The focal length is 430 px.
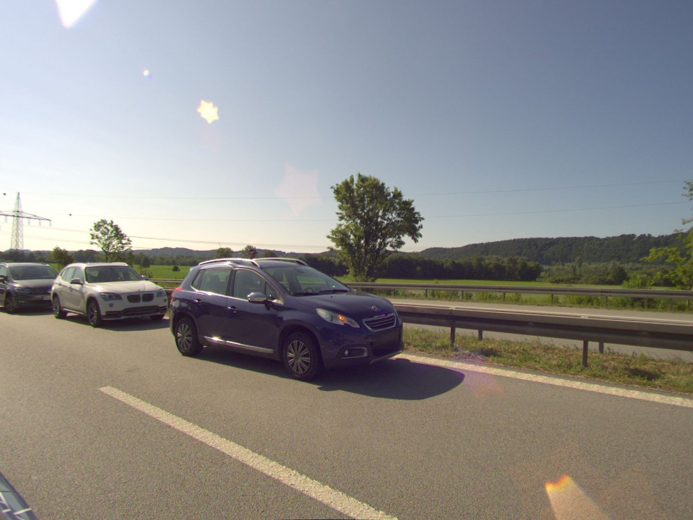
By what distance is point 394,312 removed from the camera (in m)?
5.91

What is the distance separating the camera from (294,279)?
7.42 metres

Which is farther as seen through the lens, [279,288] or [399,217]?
[399,217]

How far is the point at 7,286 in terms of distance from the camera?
13.9 metres

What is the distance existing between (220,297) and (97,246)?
216 ft

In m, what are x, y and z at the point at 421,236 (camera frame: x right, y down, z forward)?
(5.14, -1.57, 29.80)

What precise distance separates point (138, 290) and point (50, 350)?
10.7 feet

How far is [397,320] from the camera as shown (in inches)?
232

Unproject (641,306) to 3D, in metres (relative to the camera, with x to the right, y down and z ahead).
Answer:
(12.47, 1.91, 18.82)

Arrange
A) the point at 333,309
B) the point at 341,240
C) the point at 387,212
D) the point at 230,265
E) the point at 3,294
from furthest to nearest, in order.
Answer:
1. the point at 387,212
2. the point at 341,240
3. the point at 3,294
4. the point at 230,265
5. the point at 333,309

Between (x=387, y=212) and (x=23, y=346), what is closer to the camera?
(x=23, y=346)

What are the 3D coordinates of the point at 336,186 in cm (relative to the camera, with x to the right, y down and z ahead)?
(-77, -529, 3204)

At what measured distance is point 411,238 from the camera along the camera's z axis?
3105 centimetres

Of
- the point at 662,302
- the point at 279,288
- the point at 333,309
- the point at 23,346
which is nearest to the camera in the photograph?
the point at 333,309

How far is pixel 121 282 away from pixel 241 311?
6.64 m

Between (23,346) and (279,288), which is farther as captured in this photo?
(23,346)

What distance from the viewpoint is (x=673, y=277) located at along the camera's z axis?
2019 cm

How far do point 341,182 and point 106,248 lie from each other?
47.5m

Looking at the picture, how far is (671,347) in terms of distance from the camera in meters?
5.30

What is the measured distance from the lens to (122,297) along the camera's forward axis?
1017cm

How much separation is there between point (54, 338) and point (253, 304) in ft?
18.4

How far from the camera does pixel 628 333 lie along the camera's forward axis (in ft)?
18.0

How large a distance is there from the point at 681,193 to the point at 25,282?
87.4 ft
